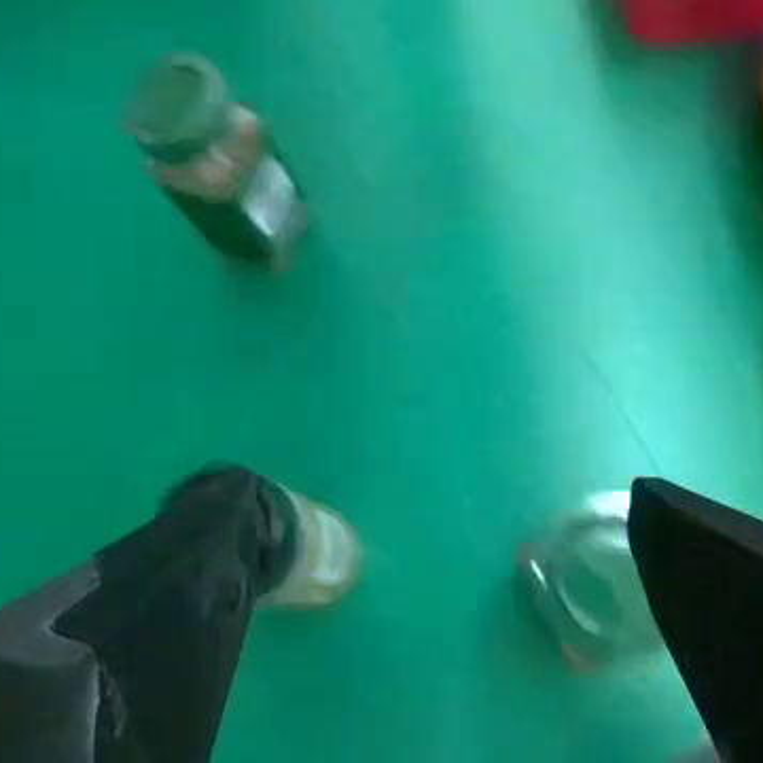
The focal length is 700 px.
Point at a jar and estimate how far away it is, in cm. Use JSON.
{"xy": [217, 168], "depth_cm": 28.6}
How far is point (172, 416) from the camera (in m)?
0.347
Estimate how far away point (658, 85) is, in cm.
35.4
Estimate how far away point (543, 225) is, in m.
0.341
